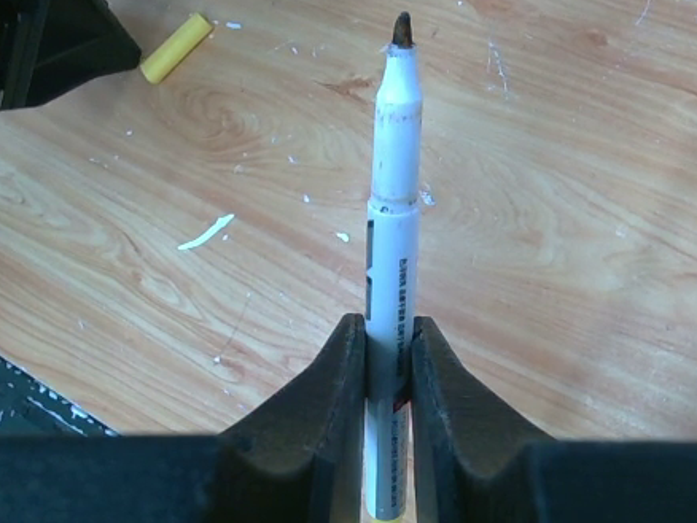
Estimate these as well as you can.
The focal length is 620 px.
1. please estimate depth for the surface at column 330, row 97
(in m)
0.295 meters
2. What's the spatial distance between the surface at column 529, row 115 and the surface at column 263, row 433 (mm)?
219 millimeters
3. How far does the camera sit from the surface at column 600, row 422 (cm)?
24.4 centimeters
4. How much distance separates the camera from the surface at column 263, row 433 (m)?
0.082 meters
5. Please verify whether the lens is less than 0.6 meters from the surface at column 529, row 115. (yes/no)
yes
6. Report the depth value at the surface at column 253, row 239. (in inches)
11.9 inches
